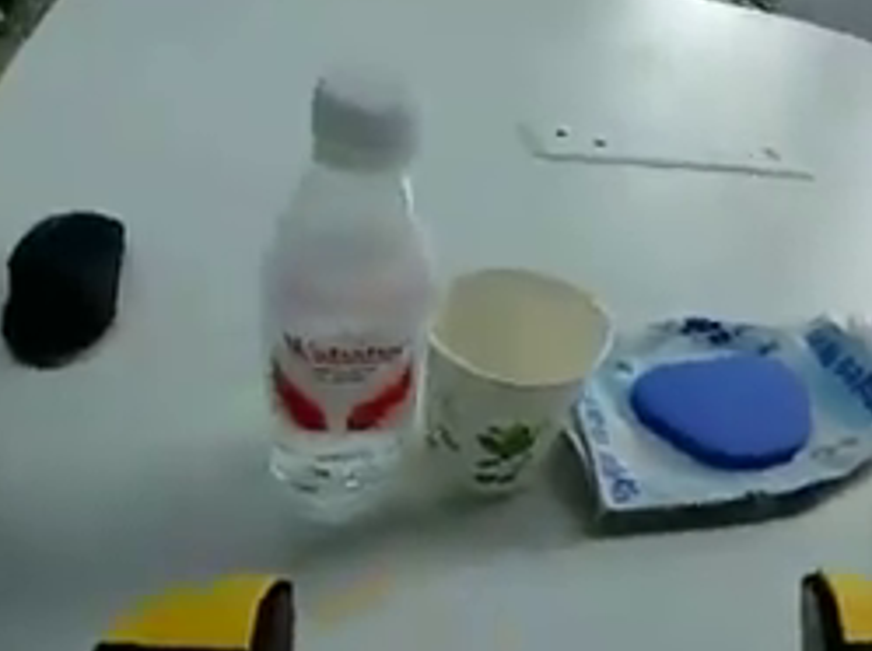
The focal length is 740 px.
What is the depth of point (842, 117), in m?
0.887
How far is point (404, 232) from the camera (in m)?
0.211
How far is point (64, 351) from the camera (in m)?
0.293
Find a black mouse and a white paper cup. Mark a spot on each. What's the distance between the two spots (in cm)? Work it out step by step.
Black mouse: pixel (64, 267), depth ≈ 29.5 cm
White paper cup: pixel (516, 344), depth ≈ 30.5 cm
Gap in the image plane ≈ 21.8 cm
Depth gap = 30.5 - 29.5 = 1.0 cm
Distance = √(gap in the image plane² + depth gap²) = √(21.8² + 1.0²) = 21.8 cm
